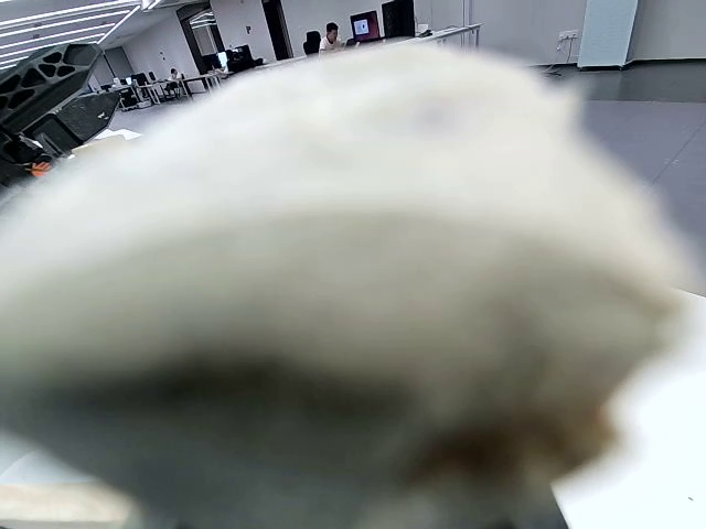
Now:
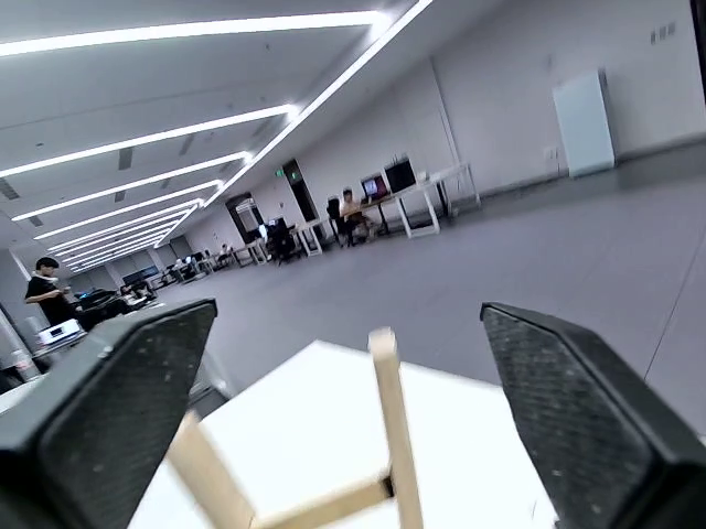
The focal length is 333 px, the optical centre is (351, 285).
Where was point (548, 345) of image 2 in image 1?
on the gripper
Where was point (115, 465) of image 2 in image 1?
on the gripper
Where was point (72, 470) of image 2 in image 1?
on the gripper
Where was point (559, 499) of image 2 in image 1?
on the gripper
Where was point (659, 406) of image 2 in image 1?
on the gripper
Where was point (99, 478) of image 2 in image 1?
on the gripper
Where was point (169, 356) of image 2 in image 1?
on the gripper
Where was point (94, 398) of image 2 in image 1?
on the gripper
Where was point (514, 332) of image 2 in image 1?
on the gripper
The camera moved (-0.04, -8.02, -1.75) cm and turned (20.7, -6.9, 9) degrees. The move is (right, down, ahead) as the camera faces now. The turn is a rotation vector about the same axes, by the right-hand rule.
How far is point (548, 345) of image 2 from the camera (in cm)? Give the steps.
Same point in image 1: it moves with the camera, so can't triangulate
Depth by eye ≈ 6.9 cm
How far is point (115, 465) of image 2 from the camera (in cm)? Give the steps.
Same point in image 1: it moves with the camera, so can't triangulate
Depth by eye ≈ 5.9 cm
